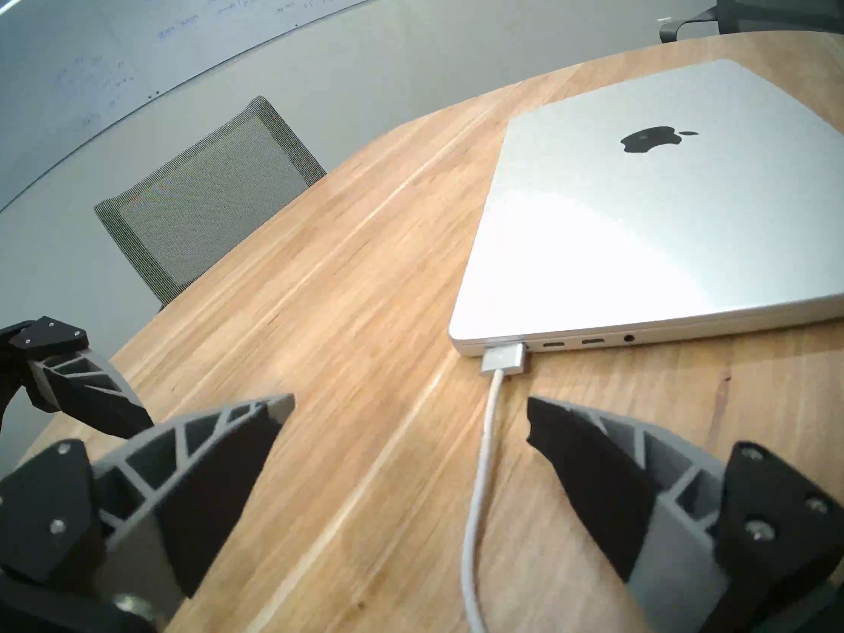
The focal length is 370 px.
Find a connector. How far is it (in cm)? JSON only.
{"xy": [505, 359], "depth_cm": 14.2}
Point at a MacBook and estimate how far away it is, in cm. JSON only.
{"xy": [660, 226], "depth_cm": 15.3}
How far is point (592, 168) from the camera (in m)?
0.218
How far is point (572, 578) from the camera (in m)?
0.089
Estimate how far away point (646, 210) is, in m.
0.165
